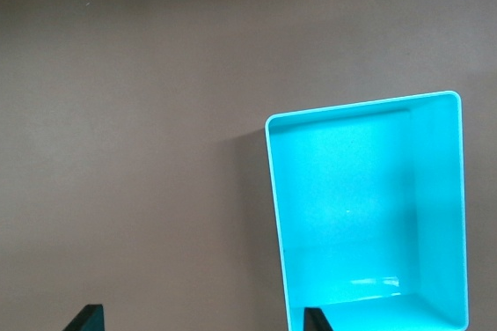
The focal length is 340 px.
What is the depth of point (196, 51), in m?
0.513
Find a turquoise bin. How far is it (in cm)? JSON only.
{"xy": [366, 175], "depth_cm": 53.2}
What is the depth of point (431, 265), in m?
0.512
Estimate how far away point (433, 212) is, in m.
0.490
